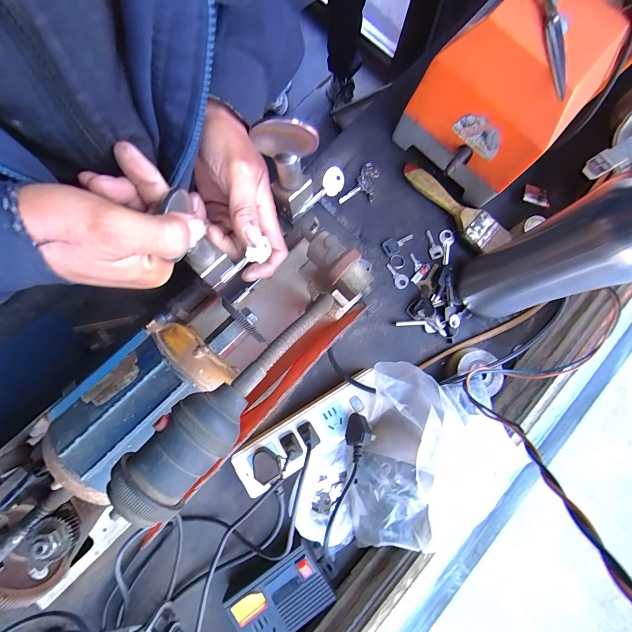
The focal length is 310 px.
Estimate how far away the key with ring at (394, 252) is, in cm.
42.0
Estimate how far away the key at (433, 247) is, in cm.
42.7
